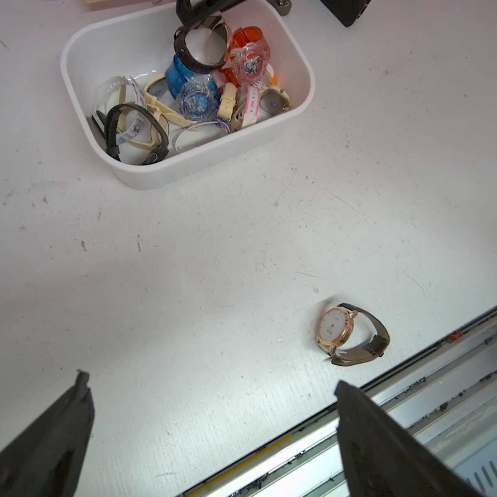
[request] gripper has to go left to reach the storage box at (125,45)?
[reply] Yep.
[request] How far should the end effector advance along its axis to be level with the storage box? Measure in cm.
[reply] 30.9 cm.
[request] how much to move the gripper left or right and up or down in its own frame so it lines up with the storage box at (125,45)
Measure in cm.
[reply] 9.6 cm left and 13.3 cm up.
